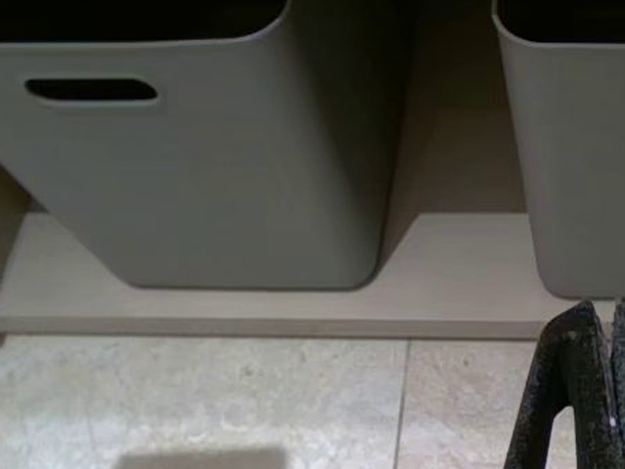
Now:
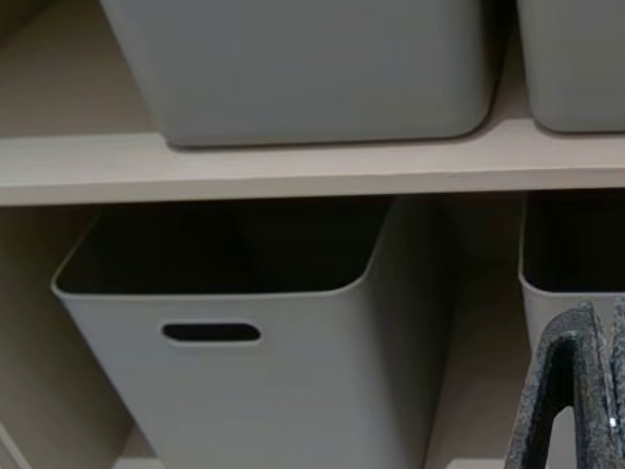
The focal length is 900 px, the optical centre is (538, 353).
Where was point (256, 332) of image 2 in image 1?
[149, 89]
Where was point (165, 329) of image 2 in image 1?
[28, 85]
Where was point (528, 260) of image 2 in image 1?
out of view
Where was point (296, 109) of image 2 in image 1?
out of view
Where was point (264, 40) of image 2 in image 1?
out of view
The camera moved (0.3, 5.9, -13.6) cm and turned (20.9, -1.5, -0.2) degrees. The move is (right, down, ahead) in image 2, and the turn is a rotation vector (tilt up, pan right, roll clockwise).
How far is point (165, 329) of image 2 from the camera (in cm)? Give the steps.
Same point in image 1: (28, 85)
Lens distortion: small
Corrected for the turn = (28, 85) rotated by (-20.9, 1.5, 0.2) degrees = (78, 421)
Disparity in y = 421 - 329 = 92 px
Pixels from centre = 421 - 353 = 68 px
Depth = (focal length * move down - pixels from centre * move ahead) / disparity = (900 * 5.9 - 68 * (-13.6)) / 92 = (5310 - (-924.8)) / 92 = 6234.8 / 92 = 67.8 cm
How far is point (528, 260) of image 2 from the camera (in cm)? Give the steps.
Same point in image 1: out of view, so can't triangulate
Depth by eye ~ 67.3 cm
